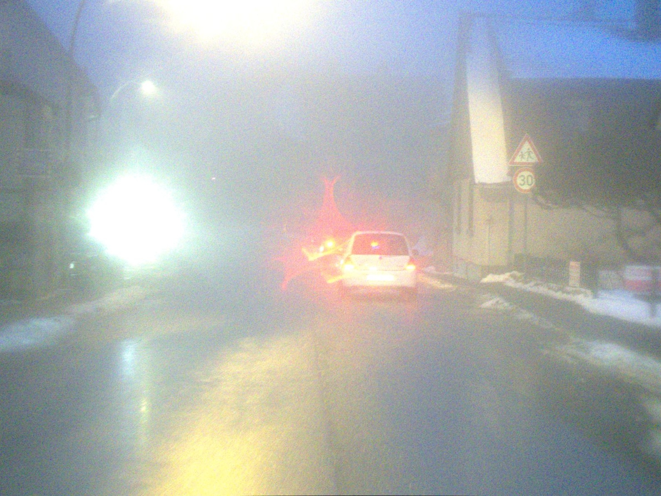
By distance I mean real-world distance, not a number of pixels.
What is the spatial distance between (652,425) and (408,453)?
2493 millimetres

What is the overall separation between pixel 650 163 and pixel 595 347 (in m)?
11.7

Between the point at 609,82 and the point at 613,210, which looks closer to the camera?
the point at 613,210

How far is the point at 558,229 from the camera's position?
3619cm

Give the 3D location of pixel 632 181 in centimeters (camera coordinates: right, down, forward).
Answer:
(617, -134, 2883)

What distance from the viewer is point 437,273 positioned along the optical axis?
28.5m

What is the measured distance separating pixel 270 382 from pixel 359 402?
1397 mm

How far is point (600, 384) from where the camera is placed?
13.7 meters

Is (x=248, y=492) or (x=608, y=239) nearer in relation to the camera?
(x=248, y=492)

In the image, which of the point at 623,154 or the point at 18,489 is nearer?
the point at 18,489

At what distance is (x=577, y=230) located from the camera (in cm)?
3619

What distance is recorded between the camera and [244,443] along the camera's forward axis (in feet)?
32.1

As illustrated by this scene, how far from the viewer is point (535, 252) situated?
3630 centimetres

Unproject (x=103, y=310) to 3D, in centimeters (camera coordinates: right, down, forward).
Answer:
(-364, 99, 2274)

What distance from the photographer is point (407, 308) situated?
28221mm

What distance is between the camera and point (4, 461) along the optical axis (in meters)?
8.84

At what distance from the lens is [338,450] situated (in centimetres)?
948

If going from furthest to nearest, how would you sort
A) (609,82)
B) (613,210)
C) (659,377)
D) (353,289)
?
(609,82) > (613,210) > (353,289) > (659,377)

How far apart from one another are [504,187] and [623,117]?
348 cm

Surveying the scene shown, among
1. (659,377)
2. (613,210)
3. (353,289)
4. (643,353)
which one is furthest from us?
(613,210)

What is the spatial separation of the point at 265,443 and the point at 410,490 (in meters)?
1.97

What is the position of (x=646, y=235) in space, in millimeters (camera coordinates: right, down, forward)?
(8069, -323, 36044)

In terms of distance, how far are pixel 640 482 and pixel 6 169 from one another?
2032 centimetres
